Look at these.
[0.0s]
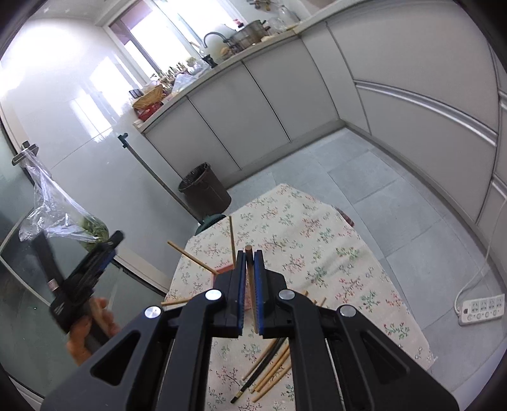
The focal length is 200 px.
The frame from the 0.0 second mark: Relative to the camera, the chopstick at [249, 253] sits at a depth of 122 mm.
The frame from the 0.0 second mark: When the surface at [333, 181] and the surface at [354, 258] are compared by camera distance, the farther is the surface at [333, 181].
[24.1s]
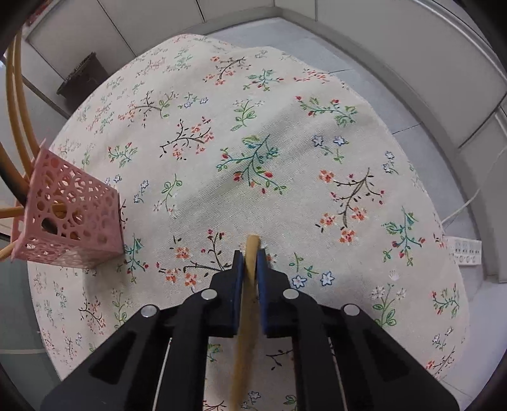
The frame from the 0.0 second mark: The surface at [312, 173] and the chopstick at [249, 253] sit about 1048 mm from each other.
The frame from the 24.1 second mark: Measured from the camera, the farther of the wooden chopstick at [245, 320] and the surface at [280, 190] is the surface at [280, 190].
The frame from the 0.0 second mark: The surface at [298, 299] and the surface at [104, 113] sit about 1332 mm from each other.
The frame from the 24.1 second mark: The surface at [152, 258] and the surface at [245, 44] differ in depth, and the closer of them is the surface at [152, 258].
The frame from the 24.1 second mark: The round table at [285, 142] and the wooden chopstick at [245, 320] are 130 mm apart.
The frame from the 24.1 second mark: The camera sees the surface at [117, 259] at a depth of 146 mm.
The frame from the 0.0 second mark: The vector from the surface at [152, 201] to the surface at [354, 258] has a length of 1003 mm.
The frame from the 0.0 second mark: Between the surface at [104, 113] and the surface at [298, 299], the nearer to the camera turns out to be the surface at [298, 299].
